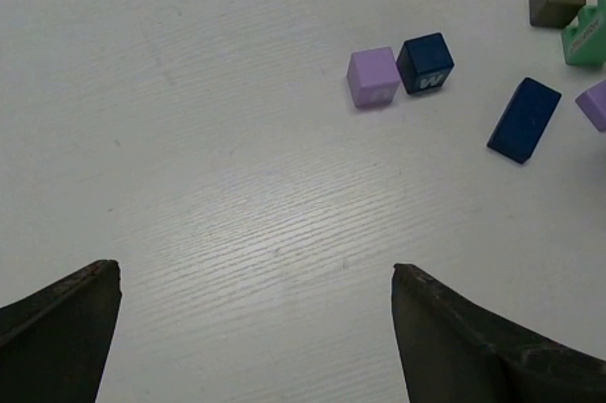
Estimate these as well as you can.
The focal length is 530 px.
If you subtract the horizontal image position of the lilac cube seen at column 374, row 76 from that of the blue brick seen at column 523, row 117, measured from the left edge, is the result positive? yes
Should a gripper that must stay clear of the blue brick seen at column 523, row 117 avoid moving left from the lilac cube seen at column 374, row 76, as seen by the camera? no
Is the navy cube seen at column 425, row 62 closer to the right or left edge of the photo? right
